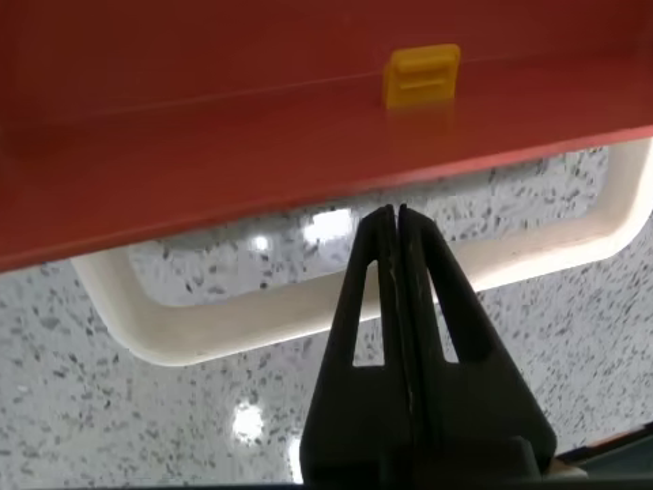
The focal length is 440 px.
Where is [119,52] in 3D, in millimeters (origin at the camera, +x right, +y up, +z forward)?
(-49, 46, 108)

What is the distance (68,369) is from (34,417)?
0.024 metres

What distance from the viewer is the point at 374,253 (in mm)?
104

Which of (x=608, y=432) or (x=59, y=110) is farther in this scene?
(x=608, y=432)

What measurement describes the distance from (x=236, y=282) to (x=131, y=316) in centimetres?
3.3

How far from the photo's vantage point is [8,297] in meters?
0.134

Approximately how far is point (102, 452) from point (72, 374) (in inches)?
1.59

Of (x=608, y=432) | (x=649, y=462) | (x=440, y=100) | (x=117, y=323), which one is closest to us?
(x=440, y=100)

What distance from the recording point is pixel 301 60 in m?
0.116

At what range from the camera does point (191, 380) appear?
0.164 meters

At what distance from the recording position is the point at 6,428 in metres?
0.156

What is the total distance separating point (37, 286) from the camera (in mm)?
134

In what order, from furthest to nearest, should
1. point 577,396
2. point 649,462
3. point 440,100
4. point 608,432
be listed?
point 649,462
point 608,432
point 577,396
point 440,100

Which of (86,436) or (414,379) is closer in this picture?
(414,379)

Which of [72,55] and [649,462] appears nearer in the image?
[72,55]

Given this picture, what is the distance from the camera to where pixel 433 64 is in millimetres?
100

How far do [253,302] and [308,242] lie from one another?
2.6 centimetres

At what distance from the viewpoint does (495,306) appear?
183 millimetres

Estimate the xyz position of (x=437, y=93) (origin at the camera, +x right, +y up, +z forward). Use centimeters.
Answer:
(2.7, 3.7, 10.4)

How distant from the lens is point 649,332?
0.220 metres

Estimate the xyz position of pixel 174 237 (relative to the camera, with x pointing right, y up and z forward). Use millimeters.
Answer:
(-46, 2, 138)

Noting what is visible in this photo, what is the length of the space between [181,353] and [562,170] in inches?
5.68

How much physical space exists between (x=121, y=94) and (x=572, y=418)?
270mm
